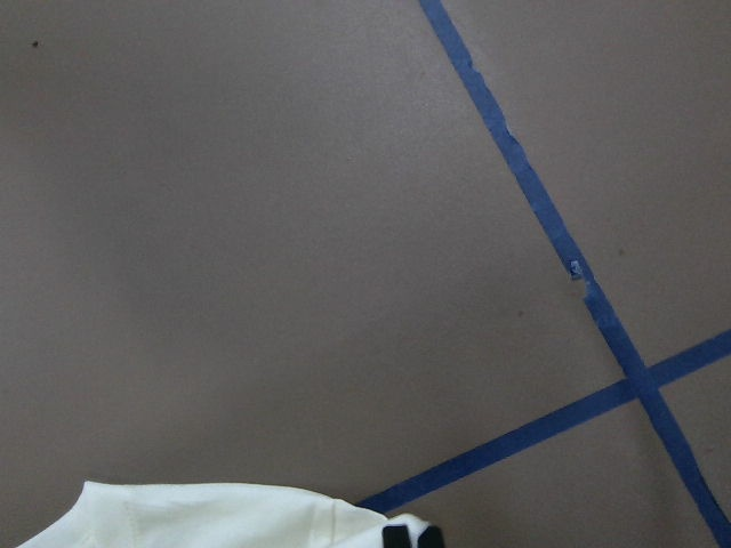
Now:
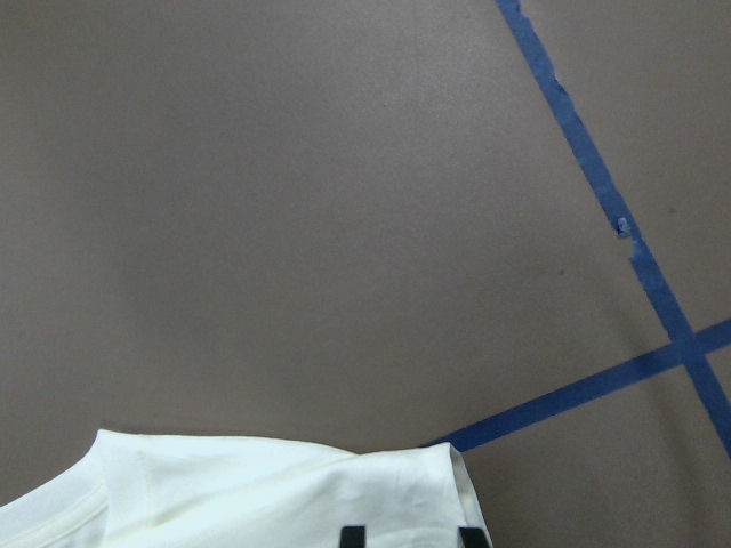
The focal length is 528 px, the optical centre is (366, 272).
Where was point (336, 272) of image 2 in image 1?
[308, 320]
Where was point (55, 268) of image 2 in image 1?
[38, 325]
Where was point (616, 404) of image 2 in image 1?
[577, 439]
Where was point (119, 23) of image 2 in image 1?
[93, 85]
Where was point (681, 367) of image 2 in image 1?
[636, 400]
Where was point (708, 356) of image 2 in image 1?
[661, 390]
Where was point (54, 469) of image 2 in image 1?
[42, 522]
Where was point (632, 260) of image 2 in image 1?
[586, 300]
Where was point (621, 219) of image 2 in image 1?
[574, 262]
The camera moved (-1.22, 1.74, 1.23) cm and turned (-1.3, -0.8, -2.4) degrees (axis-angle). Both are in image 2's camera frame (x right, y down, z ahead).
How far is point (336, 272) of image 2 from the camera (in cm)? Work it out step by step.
Same point in image 1: (308, 320)
Lens distortion: small
Corrected for the turn = (308, 320) rotated by (1.3, 0.8, 2.4) degrees = (314, 306)
Disparity in y = 306 - 272 = 34 px
Pixels from centre = 306 - 272 = 34 px
Depth = (focal length × move down - pixels from centre × move ahead) / disparity = (528 × 1.74 - 34 × 1.23) / 34 = (918.72 - 41.82) / 34 = 876.9 / 34 = 25.8 cm
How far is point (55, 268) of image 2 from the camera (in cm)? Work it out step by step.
Same point in image 1: (38, 325)
Lens distortion: small
Corrected for the turn = (38, 325) rotated by (1.3, 0.8, 2.4) degrees = (47, 299)
Disparity in y = 299 - 268 = 31 px
Pixels from centre = 299 - 272 = 27 px
Depth = (focal length × move down - pixels from centre × move ahead) / disparity = (528 × 1.74 - 27 × 1.23) / 31 = (918.72 - 33.21) / 31 = 885.51 / 31 = 28.6 cm
